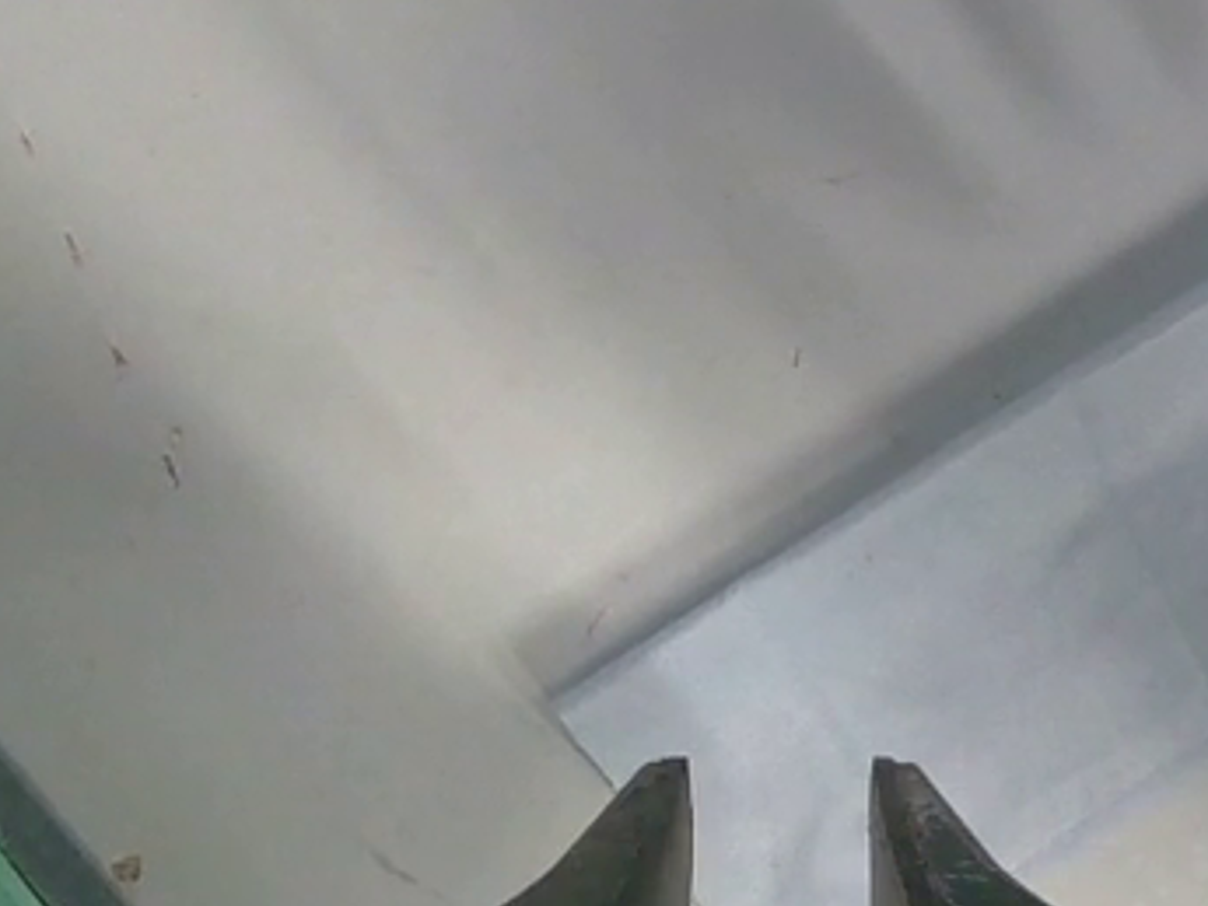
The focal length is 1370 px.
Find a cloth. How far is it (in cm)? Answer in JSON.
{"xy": [1062, 592], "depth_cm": 20.9}
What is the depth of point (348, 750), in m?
0.194
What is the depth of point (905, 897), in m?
0.105
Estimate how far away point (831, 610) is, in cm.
20.3
